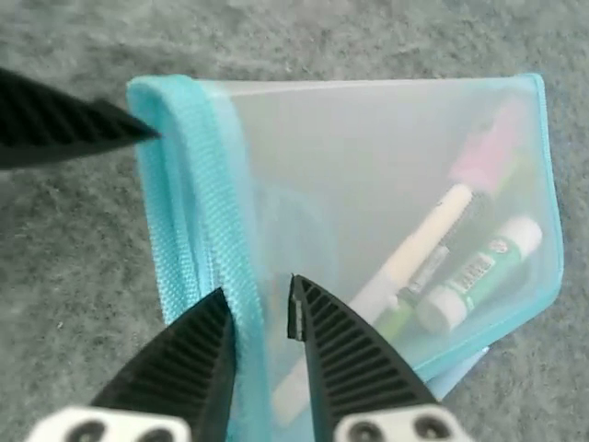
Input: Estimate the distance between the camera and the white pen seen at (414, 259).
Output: ~0.197 m
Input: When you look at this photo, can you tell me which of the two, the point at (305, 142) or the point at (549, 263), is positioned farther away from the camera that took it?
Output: the point at (549, 263)
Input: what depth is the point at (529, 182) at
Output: ~0.236 m
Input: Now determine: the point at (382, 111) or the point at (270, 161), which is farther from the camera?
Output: the point at (382, 111)
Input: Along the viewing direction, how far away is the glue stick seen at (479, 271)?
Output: ~0.211 m
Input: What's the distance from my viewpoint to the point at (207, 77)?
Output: ~0.194 m
